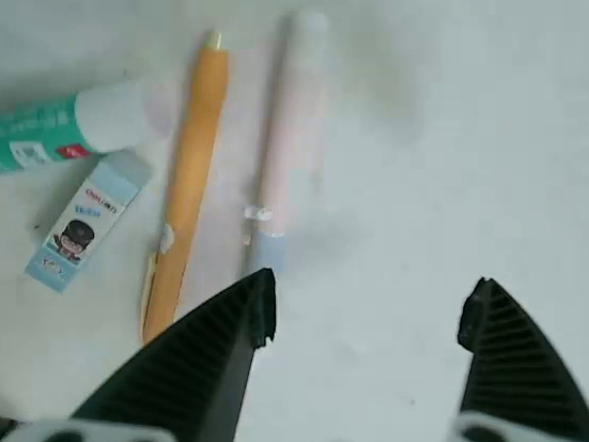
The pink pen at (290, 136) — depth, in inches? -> Close to 6.4 inches.
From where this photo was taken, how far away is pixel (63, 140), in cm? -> Its depth is about 14.9 centimetres.
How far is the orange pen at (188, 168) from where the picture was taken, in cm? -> I'd estimate 16.3 centimetres.
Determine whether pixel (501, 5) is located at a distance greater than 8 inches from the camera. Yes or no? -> no
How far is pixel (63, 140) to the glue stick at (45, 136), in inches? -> About 0.2 inches apart.
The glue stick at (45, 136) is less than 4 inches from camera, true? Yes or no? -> no
